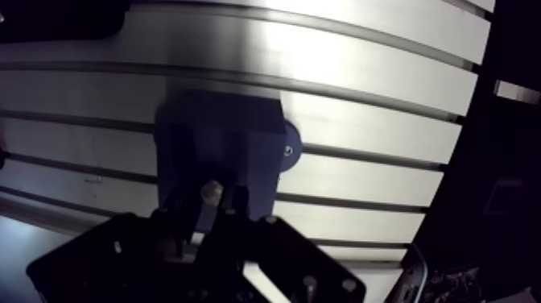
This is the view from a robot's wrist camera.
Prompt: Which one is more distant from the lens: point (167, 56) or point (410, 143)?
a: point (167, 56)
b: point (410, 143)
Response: b: point (410, 143)

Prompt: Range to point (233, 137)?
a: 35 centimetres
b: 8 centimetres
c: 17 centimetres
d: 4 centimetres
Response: c: 17 centimetres

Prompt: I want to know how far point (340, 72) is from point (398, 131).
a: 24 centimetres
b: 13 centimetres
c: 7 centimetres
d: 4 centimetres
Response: c: 7 centimetres

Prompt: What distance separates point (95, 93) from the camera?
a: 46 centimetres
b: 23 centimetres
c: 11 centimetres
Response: b: 23 centimetres

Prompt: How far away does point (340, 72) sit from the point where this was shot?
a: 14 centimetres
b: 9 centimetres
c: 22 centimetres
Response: c: 22 centimetres

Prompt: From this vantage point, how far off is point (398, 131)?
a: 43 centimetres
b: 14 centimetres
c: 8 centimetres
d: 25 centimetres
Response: d: 25 centimetres

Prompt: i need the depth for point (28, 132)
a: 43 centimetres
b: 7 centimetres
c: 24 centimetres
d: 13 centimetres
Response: c: 24 centimetres

